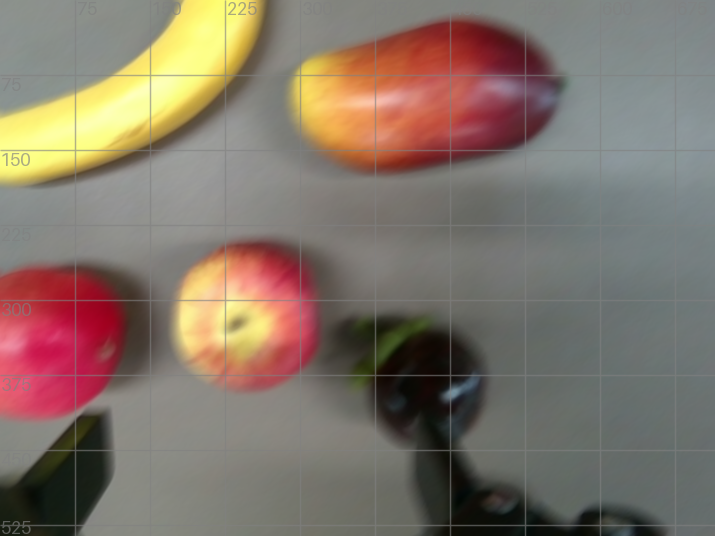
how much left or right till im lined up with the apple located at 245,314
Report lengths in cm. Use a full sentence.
For the fingers to line up with the apple located at 245,314, the hand should shift 1.1 centimetres left.
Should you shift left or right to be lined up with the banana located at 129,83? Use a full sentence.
In this image, the banana located at 129,83 sits on the gripper's left.
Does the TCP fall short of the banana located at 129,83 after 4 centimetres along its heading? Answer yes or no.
Yes.
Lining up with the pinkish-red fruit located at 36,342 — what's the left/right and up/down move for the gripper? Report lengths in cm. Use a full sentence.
The gripper is lined up with the pinkish-red fruit located at 36,342 once it moves 10.5 centimetres left and 1.4 centimetres up.
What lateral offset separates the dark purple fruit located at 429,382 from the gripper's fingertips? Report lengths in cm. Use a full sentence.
The arm's lateral step to align the jaws with the dark purple fruit located at 429,382 is 7.4 centimetres right.
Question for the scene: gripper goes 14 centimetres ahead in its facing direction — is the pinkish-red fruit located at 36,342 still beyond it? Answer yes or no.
No.
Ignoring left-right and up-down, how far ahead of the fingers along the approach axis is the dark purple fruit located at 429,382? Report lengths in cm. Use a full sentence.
Moving straight along its axis, the tool tip reaches the level of the dark purple fruit located at 429,382 after 7.8 centimetres.
